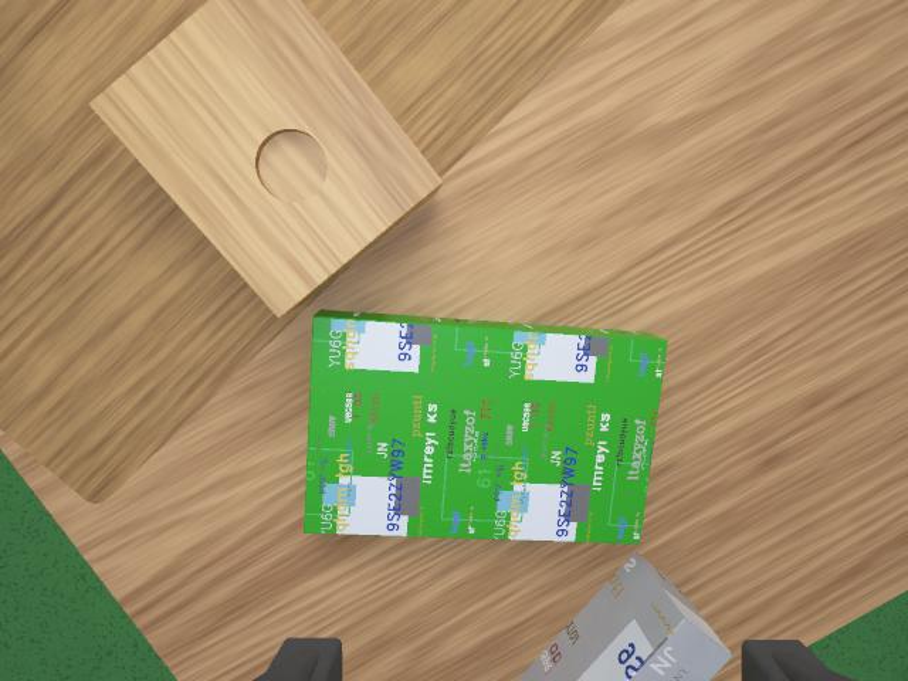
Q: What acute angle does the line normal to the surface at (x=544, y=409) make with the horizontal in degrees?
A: 90 degrees
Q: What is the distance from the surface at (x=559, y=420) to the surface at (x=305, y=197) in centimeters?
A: 19.4 centimetres
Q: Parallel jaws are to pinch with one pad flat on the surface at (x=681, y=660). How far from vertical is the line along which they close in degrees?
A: 0 degrees
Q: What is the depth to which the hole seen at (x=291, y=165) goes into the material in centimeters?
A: 0.7 centimetres
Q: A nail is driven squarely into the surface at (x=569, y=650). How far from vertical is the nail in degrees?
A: 90 degrees
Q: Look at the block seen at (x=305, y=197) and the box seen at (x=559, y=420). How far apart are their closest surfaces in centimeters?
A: 1.0 centimetres
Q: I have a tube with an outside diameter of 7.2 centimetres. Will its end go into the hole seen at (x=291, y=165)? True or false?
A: false
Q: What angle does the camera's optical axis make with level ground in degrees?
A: 79 degrees
